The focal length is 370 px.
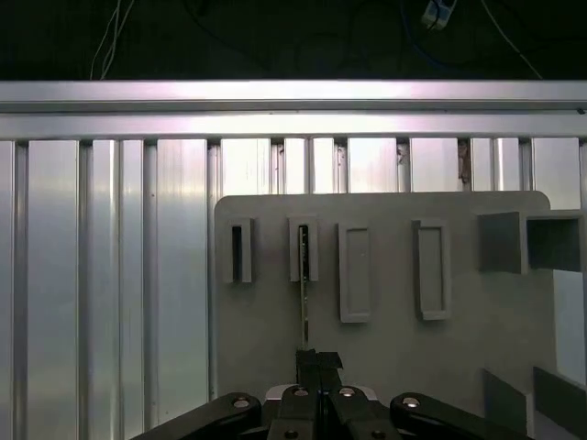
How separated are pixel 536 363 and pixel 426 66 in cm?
106.5

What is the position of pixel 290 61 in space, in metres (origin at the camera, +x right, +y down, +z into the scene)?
(-0.005, -0.487, 1.078)

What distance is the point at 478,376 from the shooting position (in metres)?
0.22

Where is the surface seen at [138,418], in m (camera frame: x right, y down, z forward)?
(-0.095, 0.119, 0.221)

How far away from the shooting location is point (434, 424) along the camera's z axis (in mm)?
100

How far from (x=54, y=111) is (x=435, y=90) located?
24.6 cm

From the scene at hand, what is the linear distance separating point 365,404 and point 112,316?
177mm

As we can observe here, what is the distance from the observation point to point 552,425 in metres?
0.20

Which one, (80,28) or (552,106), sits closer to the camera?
(552,106)

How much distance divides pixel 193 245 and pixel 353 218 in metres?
0.10

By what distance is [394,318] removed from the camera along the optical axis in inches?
8.62

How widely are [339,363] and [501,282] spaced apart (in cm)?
13.6

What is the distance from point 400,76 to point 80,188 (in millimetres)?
1061

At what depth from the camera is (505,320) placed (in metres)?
0.22

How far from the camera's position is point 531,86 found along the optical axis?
0.23 metres

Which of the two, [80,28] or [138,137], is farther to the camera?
[80,28]

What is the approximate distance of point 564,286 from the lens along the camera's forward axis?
9.01 inches

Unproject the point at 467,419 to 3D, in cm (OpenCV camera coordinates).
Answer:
(4.8, 5.4, 9.9)

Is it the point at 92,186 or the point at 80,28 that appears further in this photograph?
the point at 80,28

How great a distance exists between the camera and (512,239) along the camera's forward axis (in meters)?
0.19

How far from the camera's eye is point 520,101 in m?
0.23
